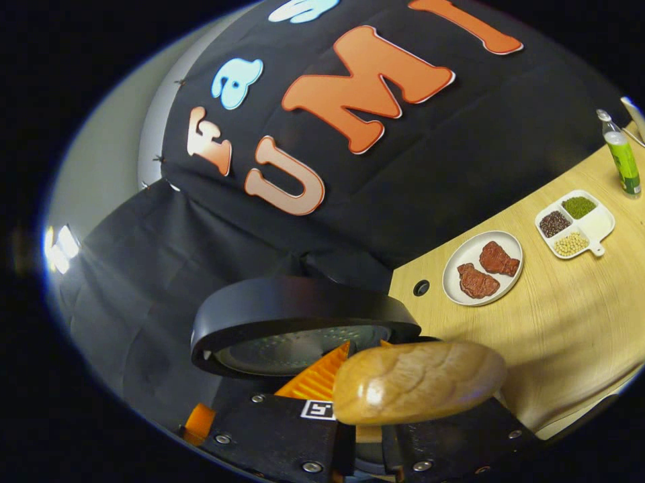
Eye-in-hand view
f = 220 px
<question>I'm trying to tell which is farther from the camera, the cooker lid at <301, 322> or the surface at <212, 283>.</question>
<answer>the surface at <212, 283></answer>
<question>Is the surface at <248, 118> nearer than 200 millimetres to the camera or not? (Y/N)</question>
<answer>N</answer>
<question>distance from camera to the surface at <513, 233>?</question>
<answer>35.7 centimetres</answer>
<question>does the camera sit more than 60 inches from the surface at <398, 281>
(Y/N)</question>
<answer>N</answer>
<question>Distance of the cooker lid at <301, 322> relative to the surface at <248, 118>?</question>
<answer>70.7 centimetres</answer>
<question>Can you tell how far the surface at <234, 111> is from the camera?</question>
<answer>54.8 centimetres</answer>
